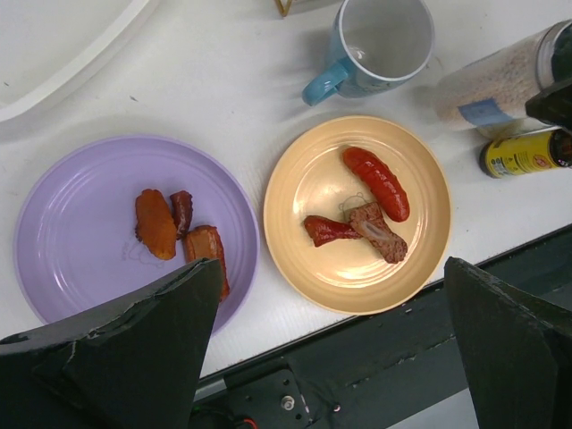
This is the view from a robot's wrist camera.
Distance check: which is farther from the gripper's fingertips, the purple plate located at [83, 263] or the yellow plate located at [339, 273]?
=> the purple plate
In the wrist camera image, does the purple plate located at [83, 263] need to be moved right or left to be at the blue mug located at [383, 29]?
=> right
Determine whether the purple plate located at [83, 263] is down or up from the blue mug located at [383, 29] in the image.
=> down
